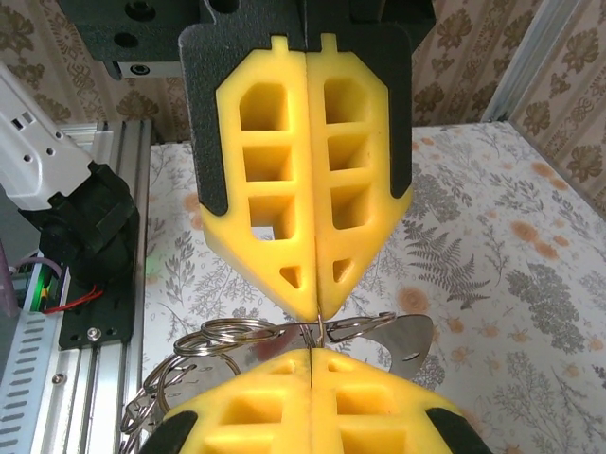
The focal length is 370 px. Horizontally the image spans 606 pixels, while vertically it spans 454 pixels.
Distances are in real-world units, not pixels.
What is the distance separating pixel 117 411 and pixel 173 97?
49.5 cm

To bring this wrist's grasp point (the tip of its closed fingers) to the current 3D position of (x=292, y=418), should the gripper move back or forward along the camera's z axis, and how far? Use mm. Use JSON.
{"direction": "back", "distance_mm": 32}

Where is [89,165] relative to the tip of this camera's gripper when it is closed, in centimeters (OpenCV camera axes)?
(-20.6, -9.3, 25.4)

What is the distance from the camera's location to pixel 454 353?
425 millimetres

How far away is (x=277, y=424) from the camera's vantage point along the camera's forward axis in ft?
0.20

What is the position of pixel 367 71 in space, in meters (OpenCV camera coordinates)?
(0.014, -0.036, 0.085)

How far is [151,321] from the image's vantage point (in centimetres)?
41.7

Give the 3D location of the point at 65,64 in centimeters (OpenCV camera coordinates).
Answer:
(-36.6, -24.7, 55.6)

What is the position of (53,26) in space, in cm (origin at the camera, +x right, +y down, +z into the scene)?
(-35.5, -28.3, 51.5)

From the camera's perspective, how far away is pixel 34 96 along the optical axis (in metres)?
0.58

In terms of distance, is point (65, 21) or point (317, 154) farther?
point (65, 21)

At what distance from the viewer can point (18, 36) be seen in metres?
0.52

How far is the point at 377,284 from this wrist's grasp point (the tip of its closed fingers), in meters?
0.40

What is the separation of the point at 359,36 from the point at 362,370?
2.90 inches

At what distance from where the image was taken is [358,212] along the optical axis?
0.10 m

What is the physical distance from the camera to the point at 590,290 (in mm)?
502

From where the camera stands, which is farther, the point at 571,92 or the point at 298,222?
the point at 571,92

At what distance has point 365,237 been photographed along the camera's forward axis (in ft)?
0.29

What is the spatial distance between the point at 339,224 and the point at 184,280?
392 millimetres

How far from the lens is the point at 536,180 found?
0.65 m

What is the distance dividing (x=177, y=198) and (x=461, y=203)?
440 millimetres

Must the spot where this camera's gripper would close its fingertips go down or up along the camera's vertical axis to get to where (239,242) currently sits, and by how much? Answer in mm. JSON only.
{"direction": "up", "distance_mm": 32}

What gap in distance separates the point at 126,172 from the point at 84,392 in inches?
12.76

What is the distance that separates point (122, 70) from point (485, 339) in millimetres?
464

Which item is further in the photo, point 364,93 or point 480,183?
point 480,183

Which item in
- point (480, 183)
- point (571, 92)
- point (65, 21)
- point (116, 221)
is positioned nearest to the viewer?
point (116, 221)

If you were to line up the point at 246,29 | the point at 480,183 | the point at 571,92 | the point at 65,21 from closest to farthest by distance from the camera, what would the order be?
the point at 246,29
the point at 65,21
the point at 480,183
the point at 571,92
